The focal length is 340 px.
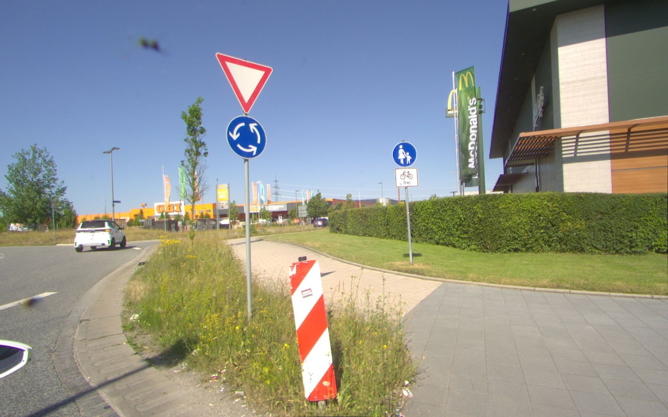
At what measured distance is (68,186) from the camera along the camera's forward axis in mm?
44125

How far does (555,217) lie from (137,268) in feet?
36.5

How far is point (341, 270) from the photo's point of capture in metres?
8.30

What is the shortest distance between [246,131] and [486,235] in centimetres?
805

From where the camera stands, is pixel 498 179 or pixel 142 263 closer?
pixel 142 263

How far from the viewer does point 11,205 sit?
39.6 metres

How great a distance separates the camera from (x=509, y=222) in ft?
31.9

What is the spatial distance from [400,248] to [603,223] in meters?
5.78

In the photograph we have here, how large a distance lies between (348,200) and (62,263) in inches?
1864

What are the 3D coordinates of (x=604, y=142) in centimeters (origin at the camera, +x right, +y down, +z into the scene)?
(1057, -271, 1335)

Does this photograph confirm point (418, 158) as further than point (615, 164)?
No

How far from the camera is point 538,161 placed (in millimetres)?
19907

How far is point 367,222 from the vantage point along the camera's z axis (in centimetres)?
1869

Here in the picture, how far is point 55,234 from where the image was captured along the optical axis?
3281cm

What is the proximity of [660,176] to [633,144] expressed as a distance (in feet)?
4.77

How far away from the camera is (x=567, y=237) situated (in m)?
9.10

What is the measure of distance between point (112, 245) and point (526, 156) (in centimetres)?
2163

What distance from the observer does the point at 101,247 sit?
17791 mm

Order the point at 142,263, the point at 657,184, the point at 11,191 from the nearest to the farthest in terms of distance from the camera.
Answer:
the point at 142,263
the point at 657,184
the point at 11,191

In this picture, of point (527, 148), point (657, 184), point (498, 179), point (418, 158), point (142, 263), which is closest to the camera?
point (418, 158)

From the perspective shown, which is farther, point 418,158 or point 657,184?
point 657,184

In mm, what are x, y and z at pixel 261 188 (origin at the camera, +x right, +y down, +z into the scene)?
(-16027, -5602, 75273)

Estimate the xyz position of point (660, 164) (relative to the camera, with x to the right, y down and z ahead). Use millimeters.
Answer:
(12121, -1810, 12683)
